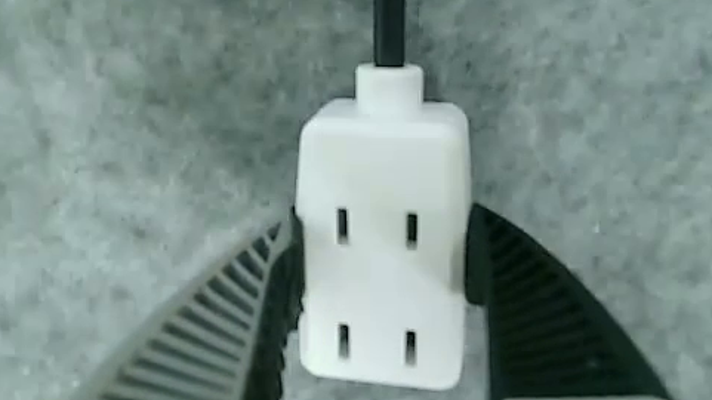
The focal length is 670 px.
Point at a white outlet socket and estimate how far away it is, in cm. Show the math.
Position in the image: (382, 181)
Opposite edges: (373, 383), (390, 68)
Size in pixels = √((390 - 373)² + (383 - 68)²) = 315 px
Physical size ≈ 5.5 cm
Depth = focal length × physical size / size in pixels = 670 × 5.5 / 315 = 11.7 cm
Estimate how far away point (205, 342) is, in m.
0.090
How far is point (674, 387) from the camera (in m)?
0.138
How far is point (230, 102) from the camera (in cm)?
12.9
